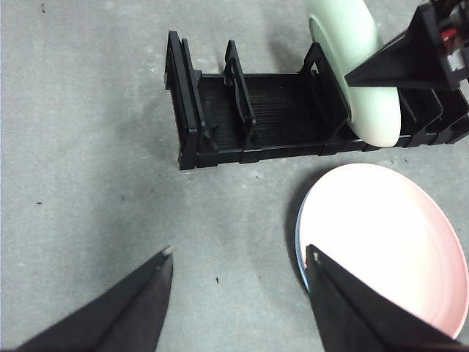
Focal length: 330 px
To line the gripper up with the green plate at x=347, y=39, it needs to move 9 cm right.
The up/down move of the end effector in its own frame that lines it up with the green plate at x=347, y=39 is 8 cm up.
